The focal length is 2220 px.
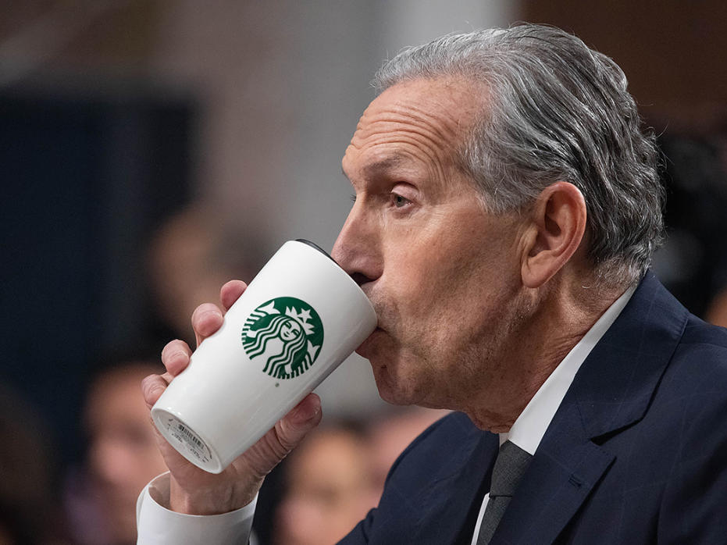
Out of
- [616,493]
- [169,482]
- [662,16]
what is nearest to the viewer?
[616,493]

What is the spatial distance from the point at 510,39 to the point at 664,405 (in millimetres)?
549

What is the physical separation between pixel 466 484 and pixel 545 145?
0.58 metres

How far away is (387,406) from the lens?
6976 millimetres

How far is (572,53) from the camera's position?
8.92ft

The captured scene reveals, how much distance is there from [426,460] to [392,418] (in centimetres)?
293

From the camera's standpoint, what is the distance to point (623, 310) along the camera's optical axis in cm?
272

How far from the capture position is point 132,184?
955 centimetres

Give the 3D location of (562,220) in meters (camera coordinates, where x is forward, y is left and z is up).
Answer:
(2.61, -0.23, 0.06)

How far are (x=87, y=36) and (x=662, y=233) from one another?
21.4ft

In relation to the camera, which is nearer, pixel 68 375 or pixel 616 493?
pixel 616 493

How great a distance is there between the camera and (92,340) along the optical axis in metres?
9.55

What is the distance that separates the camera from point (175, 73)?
9.27 meters

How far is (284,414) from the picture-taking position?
2513 millimetres

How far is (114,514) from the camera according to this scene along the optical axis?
583 cm

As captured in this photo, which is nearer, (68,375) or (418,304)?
(418,304)

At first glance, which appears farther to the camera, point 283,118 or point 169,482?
point 283,118

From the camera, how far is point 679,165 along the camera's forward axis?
5235mm

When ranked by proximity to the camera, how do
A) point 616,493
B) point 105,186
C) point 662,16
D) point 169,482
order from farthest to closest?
point 105,186 > point 662,16 > point 169,482 > point 616,493

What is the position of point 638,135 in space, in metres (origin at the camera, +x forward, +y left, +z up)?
(2.83, -0.35, 0.18)

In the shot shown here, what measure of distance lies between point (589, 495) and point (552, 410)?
28 centimetres

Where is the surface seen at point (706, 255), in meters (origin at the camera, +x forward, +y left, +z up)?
(5.19, -0.80, 0.04)

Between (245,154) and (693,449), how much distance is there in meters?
6.82
